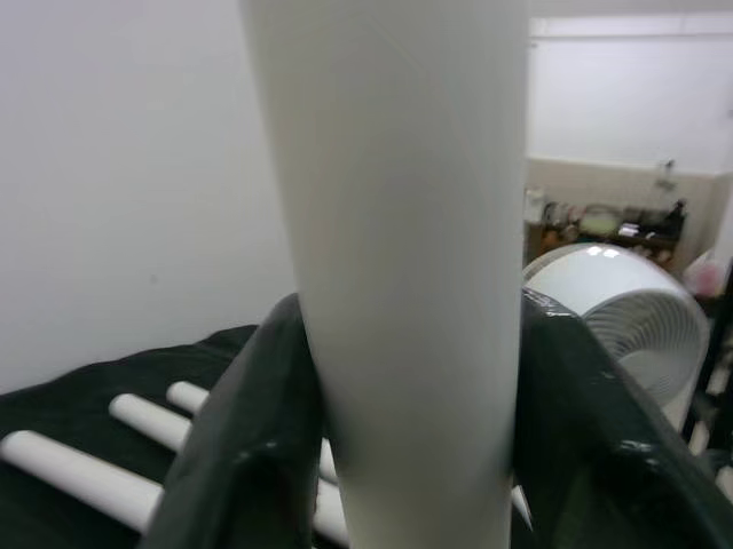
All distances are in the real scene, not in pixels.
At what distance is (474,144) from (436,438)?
0.040 meters

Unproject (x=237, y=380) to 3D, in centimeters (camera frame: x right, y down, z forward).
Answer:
(-1.8, 1.5, 6.2)

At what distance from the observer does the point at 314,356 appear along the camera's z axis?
2.70 inches

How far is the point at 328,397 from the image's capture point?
7.0cm

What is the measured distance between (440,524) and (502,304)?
0.038 metres

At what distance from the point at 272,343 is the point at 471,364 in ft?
0.092

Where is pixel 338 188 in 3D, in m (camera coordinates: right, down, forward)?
(-0.004, -0.010, 0.056)

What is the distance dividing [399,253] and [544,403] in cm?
2.8

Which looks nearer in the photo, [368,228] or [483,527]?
[368,228]

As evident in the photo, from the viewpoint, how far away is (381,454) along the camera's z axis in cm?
6.9

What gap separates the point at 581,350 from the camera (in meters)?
0.063

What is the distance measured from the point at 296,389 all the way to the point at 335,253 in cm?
1.9

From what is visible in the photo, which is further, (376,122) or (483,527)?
(483,527)

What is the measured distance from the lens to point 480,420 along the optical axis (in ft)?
0.214

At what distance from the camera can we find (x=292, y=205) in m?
0.061

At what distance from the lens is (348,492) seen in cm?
8.0

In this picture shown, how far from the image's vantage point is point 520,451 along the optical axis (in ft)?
0.231

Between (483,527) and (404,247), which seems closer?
(404,247)

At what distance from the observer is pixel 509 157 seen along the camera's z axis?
0.059 m

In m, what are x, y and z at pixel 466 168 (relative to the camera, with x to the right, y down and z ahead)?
(0.011, -0.012, 0.055)
